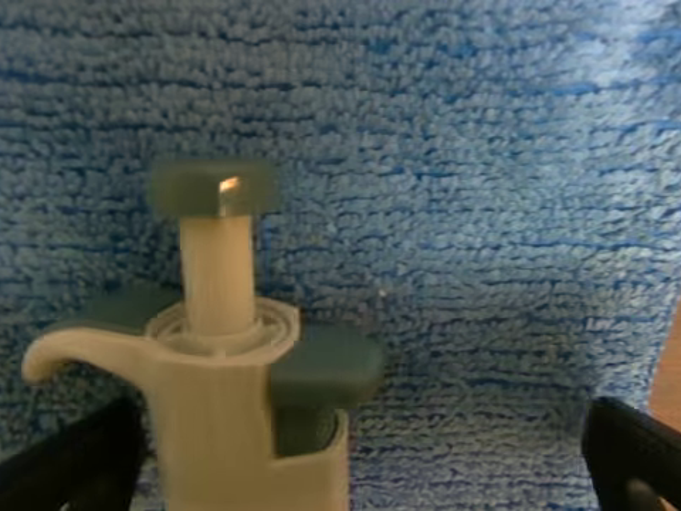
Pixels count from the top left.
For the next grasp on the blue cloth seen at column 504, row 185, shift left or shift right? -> Right
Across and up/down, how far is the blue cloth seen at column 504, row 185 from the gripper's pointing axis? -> 1.1 inches right, then 1.9 inches up
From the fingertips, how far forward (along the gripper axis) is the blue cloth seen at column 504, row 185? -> 0.6 inches
